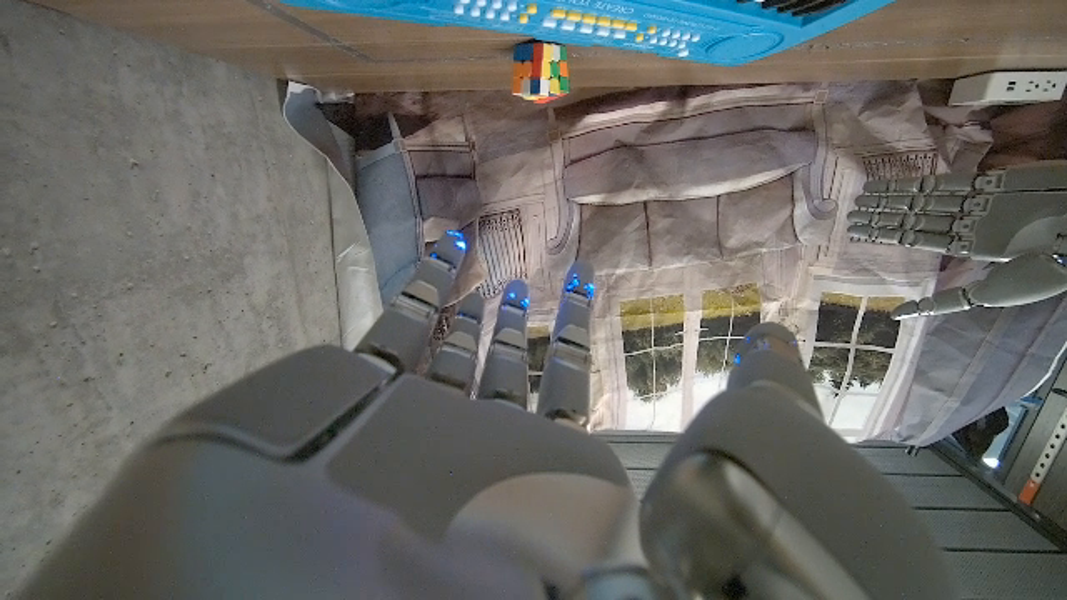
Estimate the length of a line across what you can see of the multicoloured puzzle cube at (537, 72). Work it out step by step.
Physical size ≈ 7.3 cm
Edges: (514, 72), (567, 72)
Size in the image = 567 - 514 = 53 px
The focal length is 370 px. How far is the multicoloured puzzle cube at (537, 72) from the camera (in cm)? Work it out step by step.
Depth = focal length · physical size / size in the image = 370 · 7.3 / 53 = 51.0 cm
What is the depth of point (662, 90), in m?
0.80
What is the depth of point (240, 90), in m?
0.62
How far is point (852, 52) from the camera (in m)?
0.56
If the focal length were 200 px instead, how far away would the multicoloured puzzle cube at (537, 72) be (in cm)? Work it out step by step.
Depth = focal length · physical size / size in the image = 200 · 7.3 / 53 = 27.5 cm
